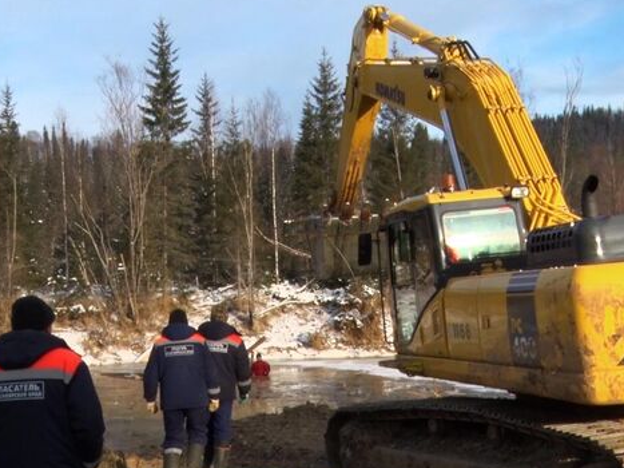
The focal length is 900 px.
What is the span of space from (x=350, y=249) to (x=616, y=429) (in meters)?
11.5

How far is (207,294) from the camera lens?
37471 millimetres

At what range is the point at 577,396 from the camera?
5.89 meters

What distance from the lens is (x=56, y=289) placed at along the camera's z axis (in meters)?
36.4

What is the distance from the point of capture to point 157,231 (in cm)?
3718

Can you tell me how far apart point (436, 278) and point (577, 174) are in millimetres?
50777

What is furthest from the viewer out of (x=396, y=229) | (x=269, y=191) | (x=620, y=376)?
(x=269, y=191)

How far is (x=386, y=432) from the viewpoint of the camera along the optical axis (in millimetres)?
8634

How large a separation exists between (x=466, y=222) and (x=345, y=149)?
4.57 metres

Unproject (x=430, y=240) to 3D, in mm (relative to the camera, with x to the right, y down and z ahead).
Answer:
(1068, 54, 8152)

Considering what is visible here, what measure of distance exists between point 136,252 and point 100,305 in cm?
297

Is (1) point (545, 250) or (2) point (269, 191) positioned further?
(2) point (269, 191)

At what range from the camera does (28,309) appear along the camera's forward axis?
15.2 feet

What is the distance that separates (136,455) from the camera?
33.8ft

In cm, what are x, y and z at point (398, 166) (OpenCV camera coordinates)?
(398, -310, 4160)

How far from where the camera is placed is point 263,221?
46487 millimetres

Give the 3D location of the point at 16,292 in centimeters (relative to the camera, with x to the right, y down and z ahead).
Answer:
(-1121, 221, 3406)

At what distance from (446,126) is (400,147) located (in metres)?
33.5

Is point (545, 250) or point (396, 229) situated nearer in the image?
point (545, 250)

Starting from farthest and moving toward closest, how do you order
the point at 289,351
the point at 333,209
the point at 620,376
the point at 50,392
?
1. the point at 289,351
2. the point at 333,209
3. the point at 620,376
4. the point at 50,392

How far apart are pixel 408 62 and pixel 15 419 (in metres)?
7.38

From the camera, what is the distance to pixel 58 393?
4.47 metres

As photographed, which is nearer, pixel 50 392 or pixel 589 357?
pixel 50 392
